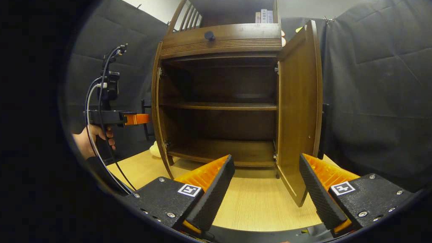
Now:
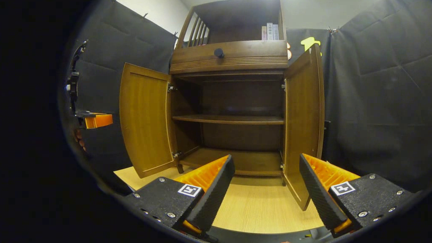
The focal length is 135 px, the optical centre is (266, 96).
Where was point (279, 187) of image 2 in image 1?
[272, 179]
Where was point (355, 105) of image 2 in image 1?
[351, 94]
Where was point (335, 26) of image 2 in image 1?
[331, 16]
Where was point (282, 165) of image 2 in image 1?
[275, 156]
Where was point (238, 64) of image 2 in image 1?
[229, 47]
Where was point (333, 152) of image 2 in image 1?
[328, 143]
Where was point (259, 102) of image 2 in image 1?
[252, 88]
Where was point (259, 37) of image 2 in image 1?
[253, 22]
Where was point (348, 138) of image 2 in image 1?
[343, 129]
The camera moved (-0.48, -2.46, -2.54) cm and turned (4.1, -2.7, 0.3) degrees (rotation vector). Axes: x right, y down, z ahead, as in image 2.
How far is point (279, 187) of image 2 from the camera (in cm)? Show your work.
Same point in image 1: (272, 179)
Lens distortion: too large to triangulate
Depth ≈ 37.2 cm
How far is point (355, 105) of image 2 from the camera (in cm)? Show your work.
Same point in image 1: (351, 94)
Lens distortion: too large to triangulate
Depth ≈ 68.1 cm
